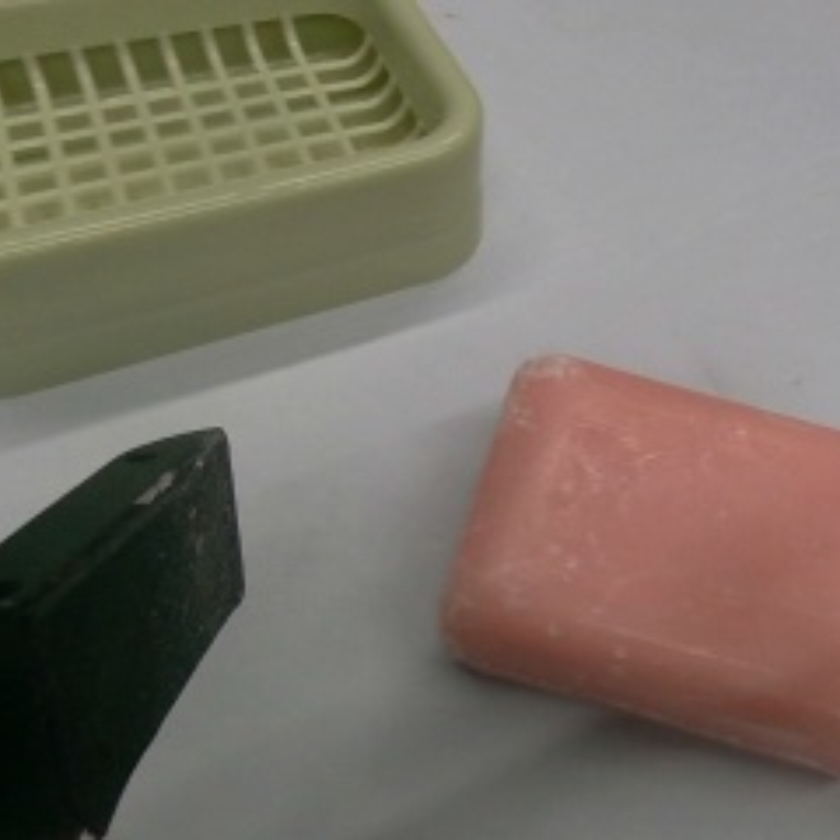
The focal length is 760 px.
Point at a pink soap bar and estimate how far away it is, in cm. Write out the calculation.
Location: (691, 568)
Opposite edges: (686, 725), (773, 415)
Span in the image = sqrt((773 - 686)^2 + (725 - 415)^2) = 322 px
Real span: about 5.2 cm
Distance = focal length * real span / span in the image = 760 * 5.2 / 322 = 12.3 cm
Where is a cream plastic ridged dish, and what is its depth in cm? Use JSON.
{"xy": [124, 180], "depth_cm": 15.8}
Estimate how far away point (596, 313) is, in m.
0.17
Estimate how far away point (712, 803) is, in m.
0.12
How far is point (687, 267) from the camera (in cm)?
18.4
